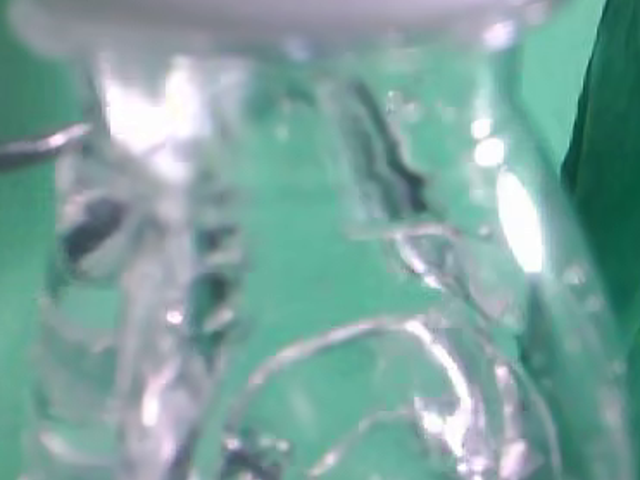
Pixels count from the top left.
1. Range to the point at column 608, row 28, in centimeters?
approx. 47.0 cm
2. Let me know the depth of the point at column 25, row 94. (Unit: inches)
approx. 6.3 in
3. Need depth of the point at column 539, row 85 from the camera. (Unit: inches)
approx. 15.4 in
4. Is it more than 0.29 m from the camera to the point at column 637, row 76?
yep
